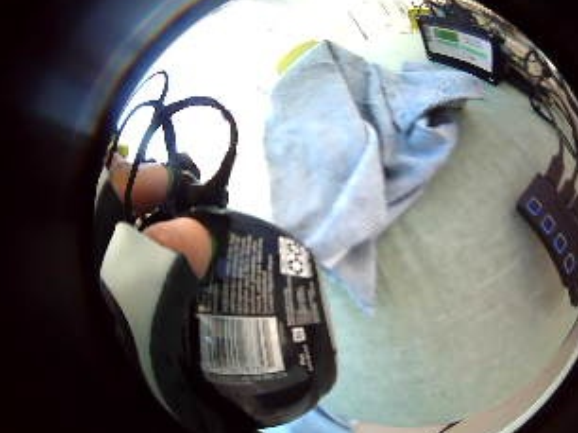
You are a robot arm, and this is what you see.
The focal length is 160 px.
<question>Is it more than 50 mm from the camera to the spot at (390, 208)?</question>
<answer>Yes</answer>
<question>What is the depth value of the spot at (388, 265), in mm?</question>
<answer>112 mm</answer>
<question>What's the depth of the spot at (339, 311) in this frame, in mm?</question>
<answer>140 mm</answer>
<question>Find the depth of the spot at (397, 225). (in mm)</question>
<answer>111 mm</answer>
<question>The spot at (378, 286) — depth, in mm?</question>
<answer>115 mm</answer>
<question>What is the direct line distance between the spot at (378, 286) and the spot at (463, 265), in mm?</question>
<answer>79 mm</answer>
